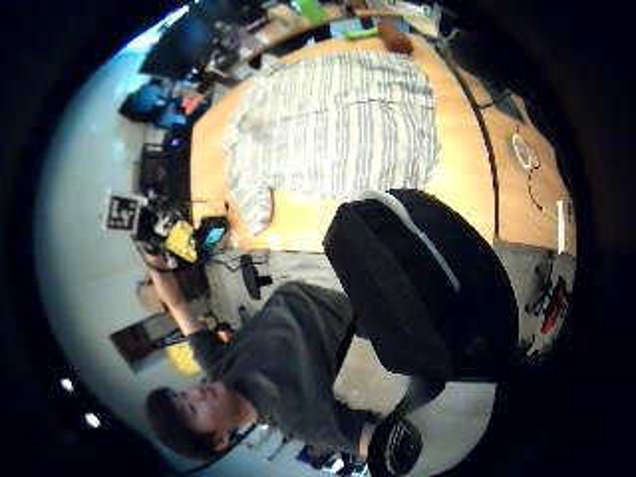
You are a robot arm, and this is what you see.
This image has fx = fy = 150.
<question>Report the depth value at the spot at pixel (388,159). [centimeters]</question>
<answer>29.5 cm from the camera.</answer>
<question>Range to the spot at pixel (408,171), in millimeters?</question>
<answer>It's roughly 281 mm from the lens.</answer>
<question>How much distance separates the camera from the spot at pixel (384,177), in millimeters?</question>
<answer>About 310 mm from the camera.</answer>
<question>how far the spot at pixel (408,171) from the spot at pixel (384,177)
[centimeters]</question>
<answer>I'd say 5.7 cm.</answer>
